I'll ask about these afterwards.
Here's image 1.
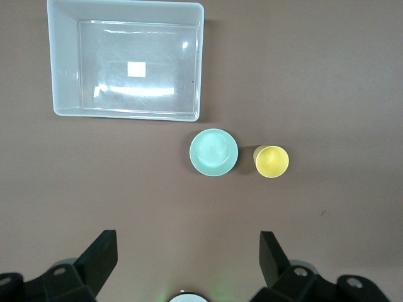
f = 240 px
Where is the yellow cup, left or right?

right

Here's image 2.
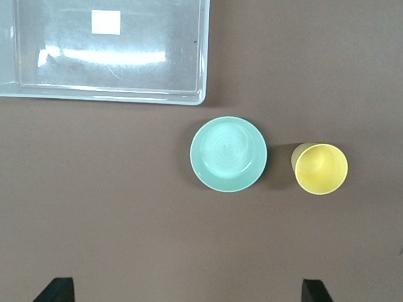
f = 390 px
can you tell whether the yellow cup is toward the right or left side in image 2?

right

